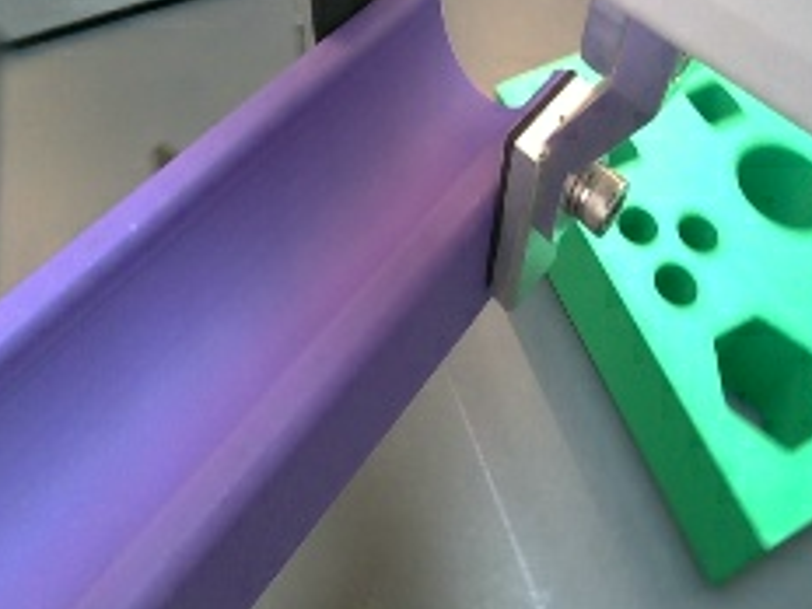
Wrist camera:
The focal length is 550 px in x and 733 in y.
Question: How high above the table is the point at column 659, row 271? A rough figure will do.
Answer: 5cm

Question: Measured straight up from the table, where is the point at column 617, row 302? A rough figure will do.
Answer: 4cm

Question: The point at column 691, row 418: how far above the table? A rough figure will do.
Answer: 5cm

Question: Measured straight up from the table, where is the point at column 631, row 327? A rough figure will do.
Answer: 4cm

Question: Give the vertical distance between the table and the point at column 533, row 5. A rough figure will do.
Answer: 0cm

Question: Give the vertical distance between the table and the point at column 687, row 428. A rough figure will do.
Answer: 4cm

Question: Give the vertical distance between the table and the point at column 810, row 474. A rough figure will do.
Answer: 5cm

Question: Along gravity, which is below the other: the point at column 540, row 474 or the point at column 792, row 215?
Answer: the point at column 540, row 474

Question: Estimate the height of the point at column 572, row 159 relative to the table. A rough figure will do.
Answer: 19cm

